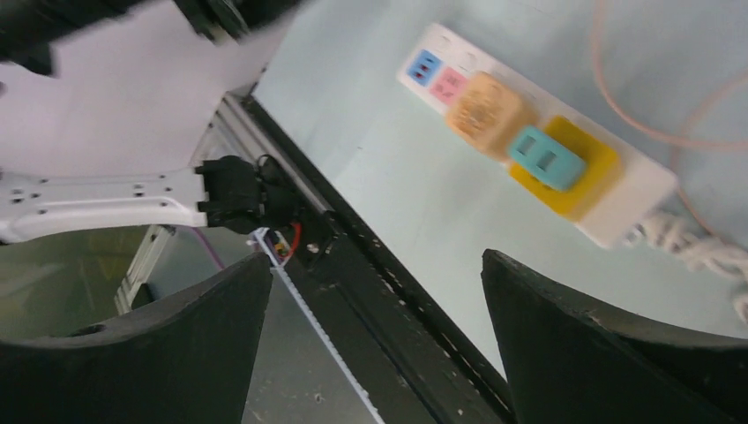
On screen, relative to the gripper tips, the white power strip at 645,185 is higher.
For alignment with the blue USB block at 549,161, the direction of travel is right.
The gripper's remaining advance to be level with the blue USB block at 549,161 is 102 mm.
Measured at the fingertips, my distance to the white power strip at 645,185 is 269 mm.
